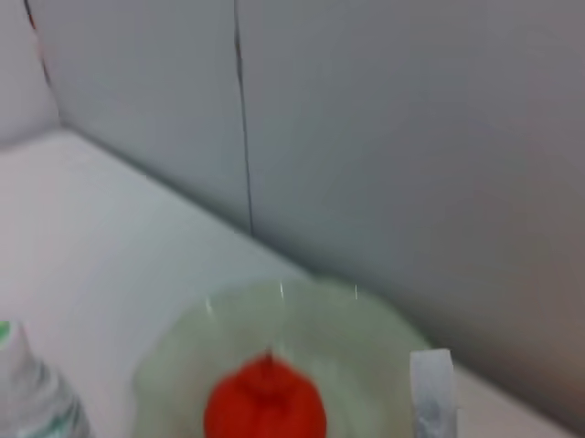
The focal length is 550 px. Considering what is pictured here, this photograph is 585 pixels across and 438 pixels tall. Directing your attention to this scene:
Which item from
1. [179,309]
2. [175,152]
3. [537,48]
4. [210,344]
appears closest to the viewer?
[537,48]

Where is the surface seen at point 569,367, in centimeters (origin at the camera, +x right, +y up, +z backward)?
(20.7, -11.2, -42.6)

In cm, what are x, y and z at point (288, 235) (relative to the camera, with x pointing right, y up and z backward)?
(-1.1, -1.7, -59.3)

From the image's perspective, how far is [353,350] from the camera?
0.450 metres

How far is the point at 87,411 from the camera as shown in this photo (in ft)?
1.424

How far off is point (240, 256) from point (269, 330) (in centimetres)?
13.9

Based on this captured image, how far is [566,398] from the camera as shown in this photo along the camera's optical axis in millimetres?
440

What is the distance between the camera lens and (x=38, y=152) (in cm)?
76.9

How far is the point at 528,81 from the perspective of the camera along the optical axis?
1.145 feet

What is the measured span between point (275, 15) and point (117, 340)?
0.313 metres

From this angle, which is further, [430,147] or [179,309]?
[179,309]

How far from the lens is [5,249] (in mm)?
598

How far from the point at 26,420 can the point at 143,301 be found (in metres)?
0.258

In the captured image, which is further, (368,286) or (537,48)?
(368,286)

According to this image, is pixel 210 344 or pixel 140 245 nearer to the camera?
pixel 210 344

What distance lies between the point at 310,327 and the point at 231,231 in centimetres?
19.4

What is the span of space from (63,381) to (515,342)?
0.335 m

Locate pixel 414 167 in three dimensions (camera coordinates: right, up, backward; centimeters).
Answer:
(9.2, 4.2, -43.8)

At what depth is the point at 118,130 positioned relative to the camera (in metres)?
0.737

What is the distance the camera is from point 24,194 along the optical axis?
2.242 feet

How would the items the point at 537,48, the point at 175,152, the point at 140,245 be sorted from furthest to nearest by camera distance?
the point at 175,152 > the point at 140,245 > the point at 537,48

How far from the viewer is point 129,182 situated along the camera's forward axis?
27.88 inches

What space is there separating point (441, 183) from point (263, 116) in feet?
0.628
